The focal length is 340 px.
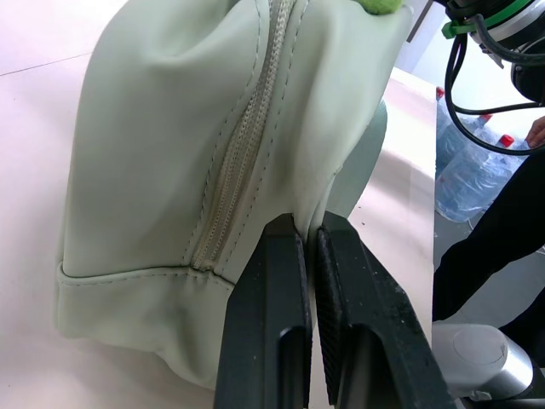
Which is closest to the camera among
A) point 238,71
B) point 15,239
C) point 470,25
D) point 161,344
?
point 238,71

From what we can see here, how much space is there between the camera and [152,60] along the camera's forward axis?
3.35 inches

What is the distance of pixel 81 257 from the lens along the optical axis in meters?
0.10

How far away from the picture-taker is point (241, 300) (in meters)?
0.06

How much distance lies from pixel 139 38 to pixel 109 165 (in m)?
0.04

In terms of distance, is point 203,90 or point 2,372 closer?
point 203,90

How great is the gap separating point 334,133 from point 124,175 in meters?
0.06

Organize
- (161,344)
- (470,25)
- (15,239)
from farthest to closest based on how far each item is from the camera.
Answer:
(470,25) → (15,239) → (161,344)

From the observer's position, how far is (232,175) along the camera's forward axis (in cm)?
10.3

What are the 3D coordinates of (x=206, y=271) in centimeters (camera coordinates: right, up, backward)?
(-2.3, -2.3, -11.5)

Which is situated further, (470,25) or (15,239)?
(470,25)

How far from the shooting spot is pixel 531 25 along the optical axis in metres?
0.26

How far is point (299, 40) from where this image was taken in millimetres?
91

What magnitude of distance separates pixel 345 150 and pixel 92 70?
6.9 cm

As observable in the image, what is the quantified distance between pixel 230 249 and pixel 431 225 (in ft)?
0.80

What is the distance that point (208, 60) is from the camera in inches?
3.36

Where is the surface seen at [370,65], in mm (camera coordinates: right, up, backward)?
(26, 37, -89)

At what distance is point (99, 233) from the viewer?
101 mm

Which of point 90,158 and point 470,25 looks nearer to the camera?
point 90,158

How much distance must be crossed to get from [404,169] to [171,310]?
311mm

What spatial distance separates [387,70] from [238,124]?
4.4 cm

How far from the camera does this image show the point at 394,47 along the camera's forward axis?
0.09 m

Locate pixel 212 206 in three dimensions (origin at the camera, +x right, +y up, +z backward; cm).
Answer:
(-2.0, 0.0, -10.7)
